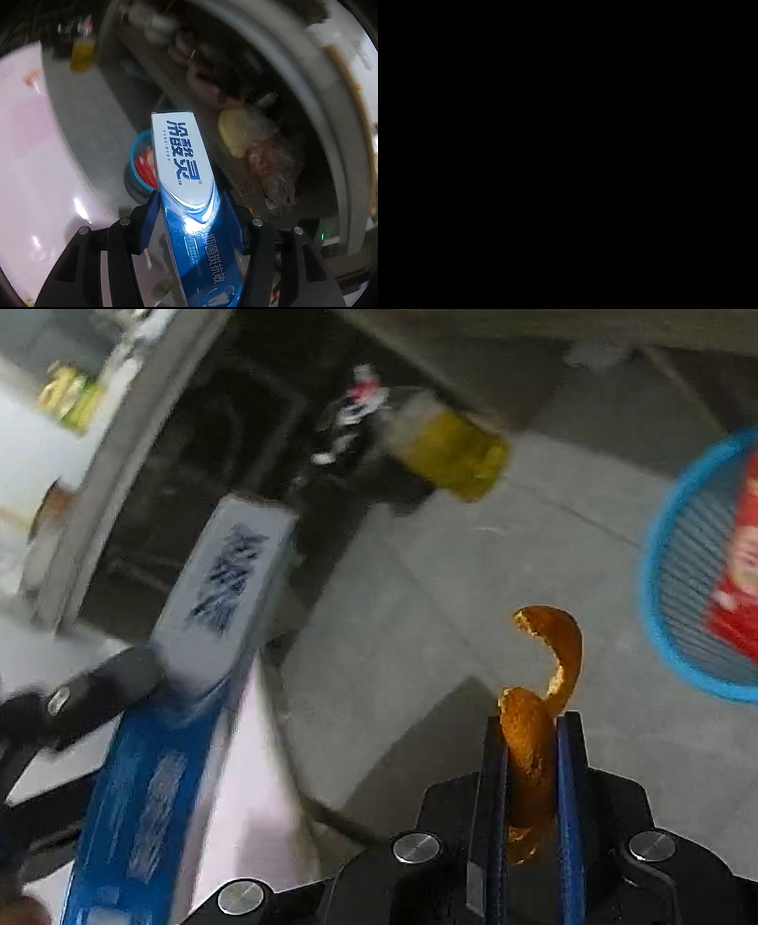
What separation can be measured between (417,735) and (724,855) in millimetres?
619

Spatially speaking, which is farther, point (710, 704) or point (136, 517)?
point (136, 517)

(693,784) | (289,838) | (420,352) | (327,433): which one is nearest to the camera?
(289,838)

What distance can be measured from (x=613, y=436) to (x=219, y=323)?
2.868 ft

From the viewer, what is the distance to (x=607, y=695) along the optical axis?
2.339ft

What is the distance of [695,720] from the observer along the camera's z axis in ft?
1.92

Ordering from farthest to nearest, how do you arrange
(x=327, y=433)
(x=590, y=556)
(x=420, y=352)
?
1. (x=327, y=433)
2. (x=420, y=352)
3. (x=590, y=556)

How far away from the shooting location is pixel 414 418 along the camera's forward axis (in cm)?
111.5

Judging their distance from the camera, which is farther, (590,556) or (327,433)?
(327,433)

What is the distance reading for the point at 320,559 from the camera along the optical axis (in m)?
1.76

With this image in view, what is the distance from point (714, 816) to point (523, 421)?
2.975ft

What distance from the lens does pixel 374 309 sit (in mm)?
983

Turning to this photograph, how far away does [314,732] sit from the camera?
142.0 centimetres

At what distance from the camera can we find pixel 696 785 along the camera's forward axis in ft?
1.82

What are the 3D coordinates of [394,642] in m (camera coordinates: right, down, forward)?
(0.034, 0.054, 1.244)

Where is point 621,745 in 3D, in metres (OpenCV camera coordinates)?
(0.298, 0.165, 0.668)

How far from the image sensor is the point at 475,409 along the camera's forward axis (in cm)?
114.5

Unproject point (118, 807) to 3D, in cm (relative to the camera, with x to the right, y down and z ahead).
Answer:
(-9.0, 6.1, 17.0)

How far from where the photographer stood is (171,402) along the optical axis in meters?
1.19

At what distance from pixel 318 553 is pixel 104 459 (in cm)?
74.8

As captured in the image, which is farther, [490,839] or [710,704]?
[710,704]

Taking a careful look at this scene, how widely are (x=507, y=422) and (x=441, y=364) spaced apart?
0.20m

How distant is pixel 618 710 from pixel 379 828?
538 millimetres
